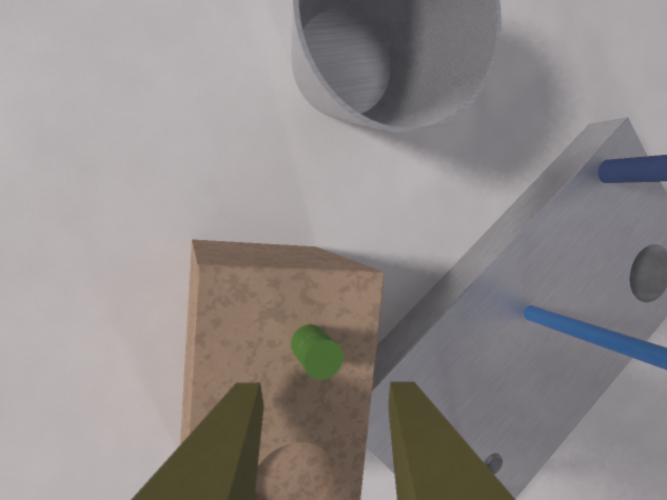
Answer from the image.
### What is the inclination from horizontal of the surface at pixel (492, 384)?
roughly 0°

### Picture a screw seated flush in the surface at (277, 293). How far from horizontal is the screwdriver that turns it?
roughly 90°

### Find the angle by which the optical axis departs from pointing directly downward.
roughly 21°

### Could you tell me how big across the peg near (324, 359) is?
roughly 10 mm

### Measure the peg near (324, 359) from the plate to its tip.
roughly 14 mm

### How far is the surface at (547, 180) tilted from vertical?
roughly 0°

